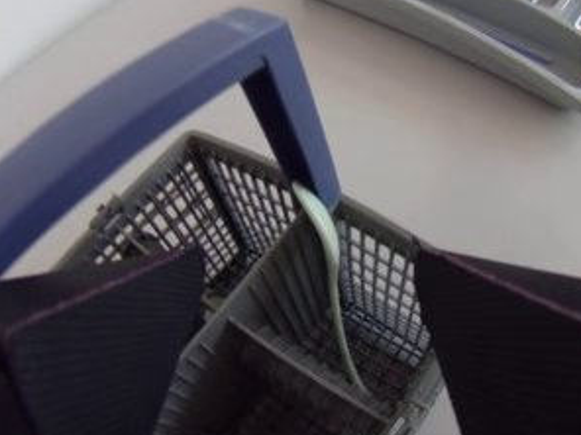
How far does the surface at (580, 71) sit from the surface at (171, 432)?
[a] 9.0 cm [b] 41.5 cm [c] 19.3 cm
[b] 41.5 cm
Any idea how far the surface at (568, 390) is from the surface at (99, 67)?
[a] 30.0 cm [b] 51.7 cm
[b] 51.7 cm
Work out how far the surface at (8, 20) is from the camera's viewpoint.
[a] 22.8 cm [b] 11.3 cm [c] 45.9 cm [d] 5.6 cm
[c] 45.9 cm
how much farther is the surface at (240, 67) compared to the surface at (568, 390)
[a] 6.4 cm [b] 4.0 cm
[b] 4.0 cm
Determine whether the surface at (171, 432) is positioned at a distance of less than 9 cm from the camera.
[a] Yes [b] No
[b] No
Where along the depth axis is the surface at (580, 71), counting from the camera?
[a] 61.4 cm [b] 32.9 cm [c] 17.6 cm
[b] 32.9 cm
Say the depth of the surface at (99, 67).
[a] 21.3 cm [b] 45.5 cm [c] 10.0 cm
[b] 45.5 cm
